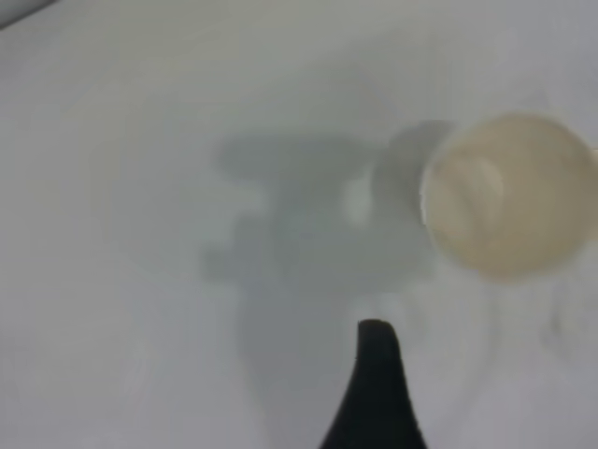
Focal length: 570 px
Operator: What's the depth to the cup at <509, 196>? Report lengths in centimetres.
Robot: It's 41.1 centimetres away.
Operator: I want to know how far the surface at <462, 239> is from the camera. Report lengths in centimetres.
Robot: It's roughly 40.7 centimetres from the lens.
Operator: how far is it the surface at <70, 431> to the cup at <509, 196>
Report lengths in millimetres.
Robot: Best guess: 379 millimetres.
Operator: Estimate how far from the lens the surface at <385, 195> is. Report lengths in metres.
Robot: Estimated at 0.417 metres.
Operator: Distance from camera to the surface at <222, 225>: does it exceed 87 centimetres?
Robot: No.
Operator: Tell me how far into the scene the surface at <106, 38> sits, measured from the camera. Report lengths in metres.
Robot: Estimated at 0.415 metres.
